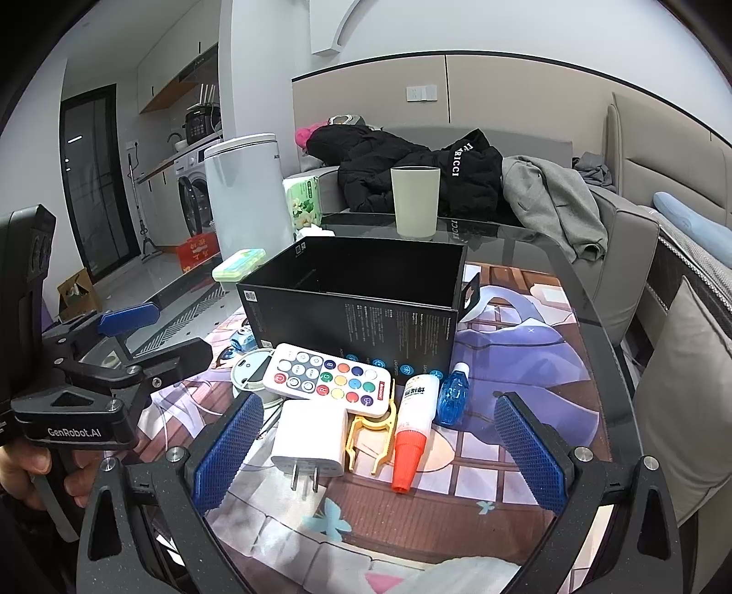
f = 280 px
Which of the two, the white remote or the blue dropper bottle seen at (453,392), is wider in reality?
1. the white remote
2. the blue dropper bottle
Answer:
1. the white remote
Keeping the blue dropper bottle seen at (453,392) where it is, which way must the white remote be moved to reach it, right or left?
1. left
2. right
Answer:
2. right
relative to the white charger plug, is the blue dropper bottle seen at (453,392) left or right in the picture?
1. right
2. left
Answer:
1. right
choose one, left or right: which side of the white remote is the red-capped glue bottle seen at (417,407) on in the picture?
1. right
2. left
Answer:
1. right
